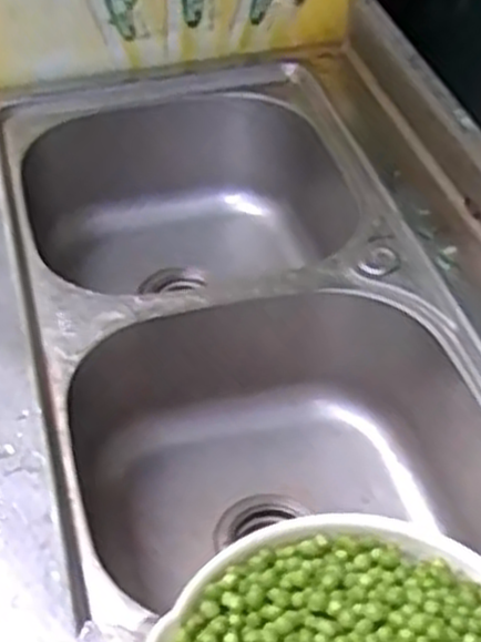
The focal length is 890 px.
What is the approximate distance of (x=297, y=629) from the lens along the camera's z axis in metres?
0.497

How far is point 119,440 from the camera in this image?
92.6 centimetres

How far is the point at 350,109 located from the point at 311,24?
116mm

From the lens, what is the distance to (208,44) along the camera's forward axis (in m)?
1.196

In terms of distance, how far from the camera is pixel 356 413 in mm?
966

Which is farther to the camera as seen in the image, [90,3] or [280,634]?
[90,3]

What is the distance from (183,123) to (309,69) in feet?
0.592

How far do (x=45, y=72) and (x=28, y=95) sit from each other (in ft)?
0.118

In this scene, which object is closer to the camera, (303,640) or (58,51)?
(303,640)

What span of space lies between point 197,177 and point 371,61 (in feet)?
0.883

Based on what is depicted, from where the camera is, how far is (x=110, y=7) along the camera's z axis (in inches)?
43.76

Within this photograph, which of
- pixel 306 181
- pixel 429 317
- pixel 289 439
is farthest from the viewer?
pixel 306 181

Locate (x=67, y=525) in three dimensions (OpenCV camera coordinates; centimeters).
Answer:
(-13.5, 15.8, 67.1)

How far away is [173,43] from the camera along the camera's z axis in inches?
46.94

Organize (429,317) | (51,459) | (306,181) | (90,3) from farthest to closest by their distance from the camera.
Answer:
(306,181) > (90,3) > (429,317) > (51,459)

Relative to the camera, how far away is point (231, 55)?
1.205 metres

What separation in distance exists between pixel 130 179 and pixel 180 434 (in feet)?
1.334

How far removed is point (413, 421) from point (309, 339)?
0.141m

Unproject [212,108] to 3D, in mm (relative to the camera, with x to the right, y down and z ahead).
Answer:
(-38, -264, 1167)

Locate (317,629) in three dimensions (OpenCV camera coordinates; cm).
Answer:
(4.5, 17.6, 49.7)

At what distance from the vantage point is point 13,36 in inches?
42.50

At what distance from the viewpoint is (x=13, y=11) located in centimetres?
105.5

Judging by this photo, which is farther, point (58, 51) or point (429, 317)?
point (58, 51)
